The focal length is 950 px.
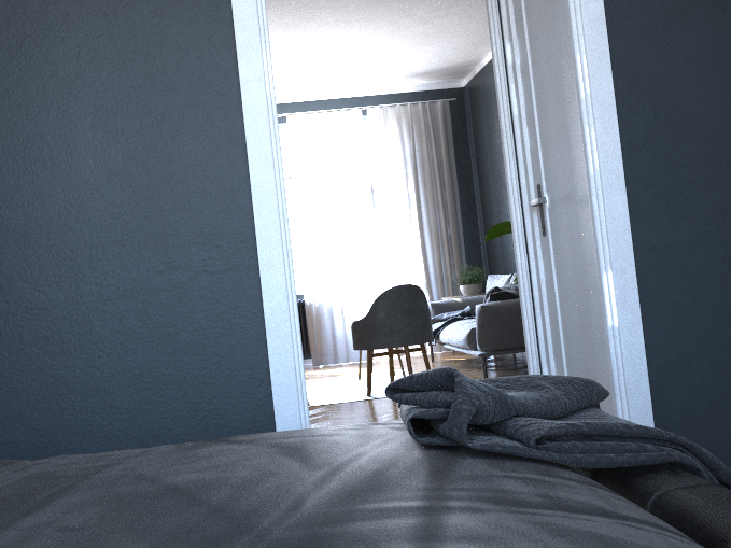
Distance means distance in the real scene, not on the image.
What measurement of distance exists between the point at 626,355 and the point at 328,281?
24.7ft

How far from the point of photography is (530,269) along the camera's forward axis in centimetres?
396

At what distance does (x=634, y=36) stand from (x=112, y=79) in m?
1.66

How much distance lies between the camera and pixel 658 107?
308cm

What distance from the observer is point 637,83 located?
10.1 feet

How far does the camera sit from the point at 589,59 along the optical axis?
302 cm

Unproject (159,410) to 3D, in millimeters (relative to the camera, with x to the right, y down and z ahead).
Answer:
(-621, 412, 2884)

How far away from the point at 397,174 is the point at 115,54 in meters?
7.73

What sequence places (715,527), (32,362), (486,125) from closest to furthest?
(715,527) < (32,362) < (486,125)

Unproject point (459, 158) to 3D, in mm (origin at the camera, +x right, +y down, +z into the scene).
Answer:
(1062, -1309, 10822)

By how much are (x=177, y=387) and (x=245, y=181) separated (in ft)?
2.17

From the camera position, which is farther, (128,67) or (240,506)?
(128,67)

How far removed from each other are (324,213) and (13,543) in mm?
9449

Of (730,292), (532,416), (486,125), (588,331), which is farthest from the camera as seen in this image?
(486,125)

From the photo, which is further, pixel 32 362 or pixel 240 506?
pixel 32 362

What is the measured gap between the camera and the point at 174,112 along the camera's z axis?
2907 mm

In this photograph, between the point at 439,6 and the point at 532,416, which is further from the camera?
the point at 439,6

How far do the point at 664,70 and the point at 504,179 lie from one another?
21.3 ft

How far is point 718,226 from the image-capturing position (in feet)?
10.1

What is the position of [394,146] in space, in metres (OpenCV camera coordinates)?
(0.32, -1.41, 10.53)

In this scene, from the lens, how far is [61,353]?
9.37ft

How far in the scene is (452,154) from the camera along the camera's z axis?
10.7m

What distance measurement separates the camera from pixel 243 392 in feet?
9.55
